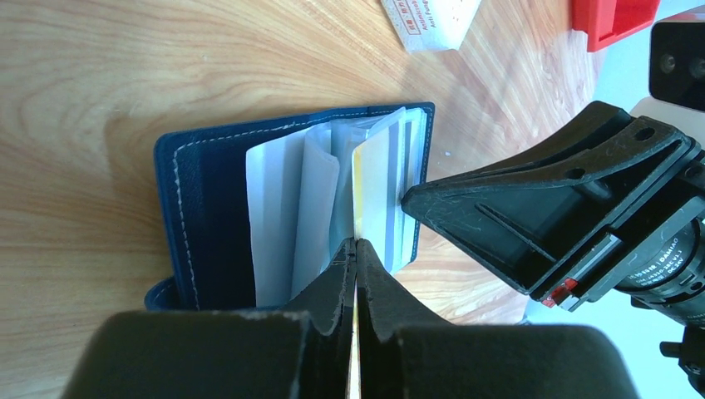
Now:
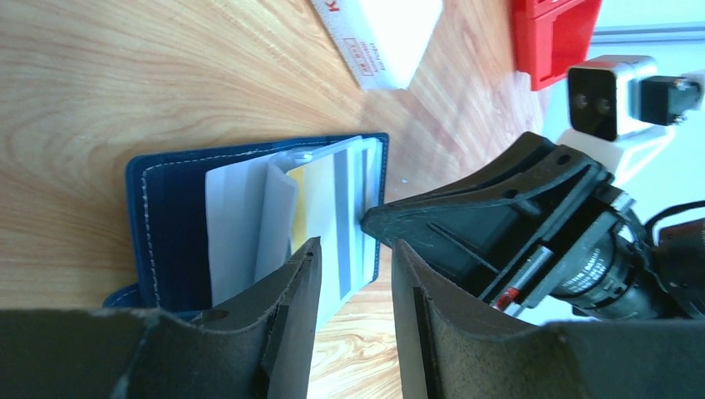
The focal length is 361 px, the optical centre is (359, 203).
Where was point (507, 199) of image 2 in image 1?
[572, 180]
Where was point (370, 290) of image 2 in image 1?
[409, 269]
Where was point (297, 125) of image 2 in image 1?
[335, 92]
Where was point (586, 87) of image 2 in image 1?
[675, 46]
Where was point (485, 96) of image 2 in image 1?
[536, 58]
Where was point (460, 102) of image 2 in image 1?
[509, 65]
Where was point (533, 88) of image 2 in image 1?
[589, 49]
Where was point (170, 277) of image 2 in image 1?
[201, 260]
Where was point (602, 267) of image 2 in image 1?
[679, 259]
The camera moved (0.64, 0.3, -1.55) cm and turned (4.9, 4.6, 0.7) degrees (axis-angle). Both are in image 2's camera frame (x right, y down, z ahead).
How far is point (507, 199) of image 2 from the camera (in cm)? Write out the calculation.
Match in image 1: (572, 180)
Lens distortion: small
Corrected for the turn = (572, 180) rotated by (-4.9, -4.6, -0.7) degrees = (534, 209)
Disparity in x = 534 - 507 = 27 px
Pixels from centre = 534 - 359 = 175 px
Depth = (focal length * move right - pixels from centre * move ahead) / disparity = (361 * 0.64 - 175 * (-1.55)) / 27 = (231.04 - (-271.25)) / 27 = 502.29 / 27 = 18.6 cm
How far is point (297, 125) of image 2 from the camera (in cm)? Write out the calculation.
Match in image 1: (335, 92)
Lens distortion: small
Corrected for the turn = (335, 92) rotated by (-4.9, -4.6, -0.7) degrees = (305, 125)
Disparity in x = 305 - 297 = 8 px, too small to triangulate
Estimated depth ~ 17.1 cm
